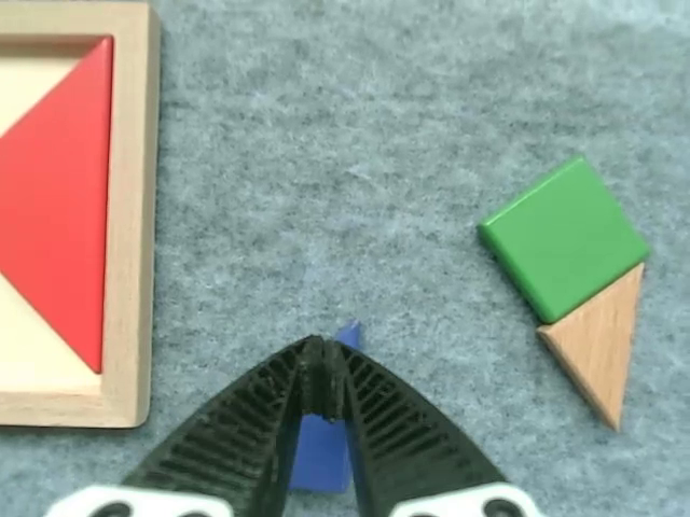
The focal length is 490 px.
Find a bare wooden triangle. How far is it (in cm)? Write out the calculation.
Pixel: (590, 339)
Endpoints: (540, 333), (630, 346)
Apparent size = √((630 − 540)² + (346 − 333)²) = 91 px
Actual size ≈ 2.5 cm
Depth = focal length × actual size / apparent size = 490 × 2.5 / 91 = 13.5 cm
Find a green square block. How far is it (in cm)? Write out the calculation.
Pixel: (564, 239)
Endpoints: (512, 277), (616, 202)
Apparent size = √((616 − 512)² + (277 − 202)²) = 128 px
Actual size ≈ 3.6 cm
Depth = focal length × actual size / apparent size = 490 × 3.6 / 128 = 13.8 cm
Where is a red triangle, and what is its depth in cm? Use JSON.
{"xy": [54, 153], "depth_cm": 13.5}
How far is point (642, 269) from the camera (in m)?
0.14
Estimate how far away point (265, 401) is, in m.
0.10
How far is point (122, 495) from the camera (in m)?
0.07
